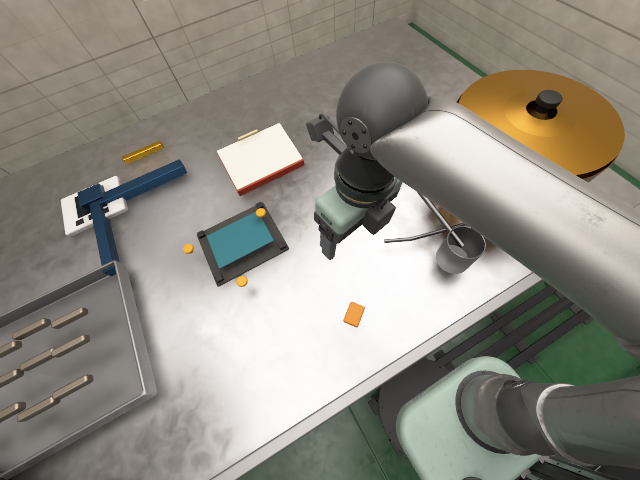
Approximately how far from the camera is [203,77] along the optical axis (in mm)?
2519

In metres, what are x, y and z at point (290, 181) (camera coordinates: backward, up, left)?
(-1.186, 0.240, 0.121)

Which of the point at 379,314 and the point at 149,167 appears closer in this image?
the point at 379,314

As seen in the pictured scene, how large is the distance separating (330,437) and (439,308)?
3.403 feet

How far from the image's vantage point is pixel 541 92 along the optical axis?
2.648 feet

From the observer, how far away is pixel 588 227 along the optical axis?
0.179m

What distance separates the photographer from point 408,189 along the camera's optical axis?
1123 mm

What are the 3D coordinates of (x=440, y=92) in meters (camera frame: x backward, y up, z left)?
(-1.358, 0.693, -0.566)

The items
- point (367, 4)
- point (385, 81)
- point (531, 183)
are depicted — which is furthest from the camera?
point (367, 4)

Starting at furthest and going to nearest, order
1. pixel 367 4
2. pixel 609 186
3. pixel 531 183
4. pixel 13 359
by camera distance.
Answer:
pixel 367 4
pixel 609 186
pixel 13 359
pixel 531 183

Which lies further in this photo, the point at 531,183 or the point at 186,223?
the point at 186,223

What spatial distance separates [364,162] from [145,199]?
1.218 metres

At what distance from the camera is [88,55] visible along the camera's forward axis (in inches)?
80.10

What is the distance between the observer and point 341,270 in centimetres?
99.3

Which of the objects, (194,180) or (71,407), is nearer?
(71,407)

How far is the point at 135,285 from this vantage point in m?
1.027

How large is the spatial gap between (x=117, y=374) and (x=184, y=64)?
2422 mm

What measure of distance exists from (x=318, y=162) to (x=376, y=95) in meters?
1.032

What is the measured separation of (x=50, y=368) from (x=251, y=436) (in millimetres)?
687

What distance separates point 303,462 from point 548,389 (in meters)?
1.404

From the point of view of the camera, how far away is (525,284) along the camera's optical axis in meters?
0.883

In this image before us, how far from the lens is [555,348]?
5.222 feet

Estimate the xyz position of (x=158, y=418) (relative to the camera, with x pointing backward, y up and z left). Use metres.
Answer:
(-0.831, -0.513, 0.464)
